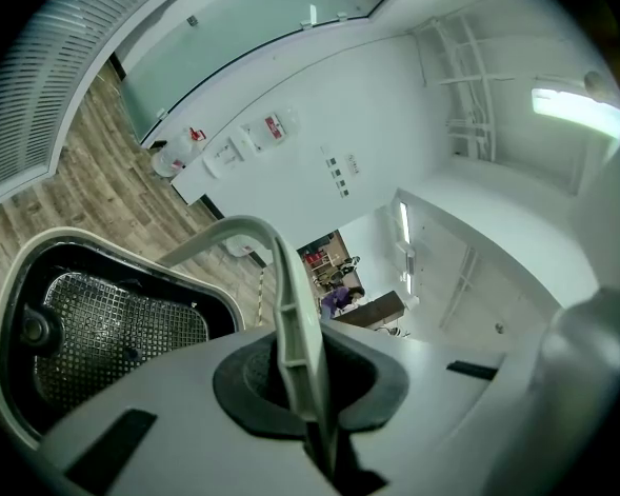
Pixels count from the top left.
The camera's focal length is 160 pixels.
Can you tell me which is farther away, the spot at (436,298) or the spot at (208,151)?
spot at (436,298)

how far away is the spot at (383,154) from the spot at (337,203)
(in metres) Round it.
0.8

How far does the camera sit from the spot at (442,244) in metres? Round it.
3.1

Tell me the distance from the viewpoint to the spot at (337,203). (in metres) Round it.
1.8

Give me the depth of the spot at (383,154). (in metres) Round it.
1.5

